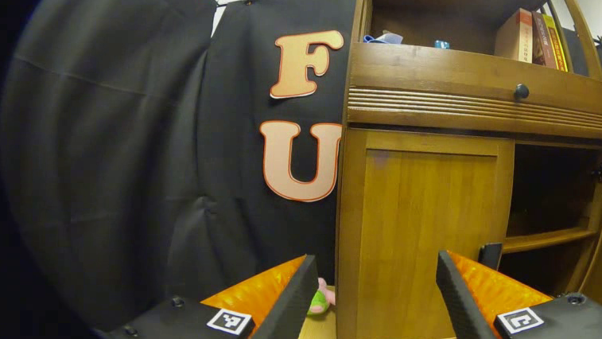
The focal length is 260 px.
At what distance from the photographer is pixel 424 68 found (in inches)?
13.00

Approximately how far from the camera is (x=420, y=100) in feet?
1.086

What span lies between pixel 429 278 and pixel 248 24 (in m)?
1.234

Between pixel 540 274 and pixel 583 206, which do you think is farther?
pixel 540 274

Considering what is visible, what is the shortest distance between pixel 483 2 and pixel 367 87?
0.688 metres

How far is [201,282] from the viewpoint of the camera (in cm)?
86.9

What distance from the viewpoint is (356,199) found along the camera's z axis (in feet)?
1.207

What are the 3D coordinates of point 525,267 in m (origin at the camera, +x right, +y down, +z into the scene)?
(0.656, 0.395, 0.513)

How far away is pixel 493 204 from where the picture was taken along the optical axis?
0.313 m

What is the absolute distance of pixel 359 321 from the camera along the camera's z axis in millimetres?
386

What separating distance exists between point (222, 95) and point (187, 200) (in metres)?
0.469

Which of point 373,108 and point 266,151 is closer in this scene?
point 373,108

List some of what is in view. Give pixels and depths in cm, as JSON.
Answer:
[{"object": "round knob", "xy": [521, 91], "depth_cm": 26.5}, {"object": "dark handle", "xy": [491, 254], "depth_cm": 29.6}, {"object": "wooden shoe cabinet", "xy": [424, 234], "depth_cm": 34.7}]

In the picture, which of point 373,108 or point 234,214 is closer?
point 373,108

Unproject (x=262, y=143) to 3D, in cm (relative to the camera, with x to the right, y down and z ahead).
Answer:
(-15.2, -10.8, 96.7)

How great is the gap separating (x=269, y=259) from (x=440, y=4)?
4.290 feet

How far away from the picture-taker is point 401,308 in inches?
14.33

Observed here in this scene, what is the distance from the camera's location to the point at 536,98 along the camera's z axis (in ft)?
0.882
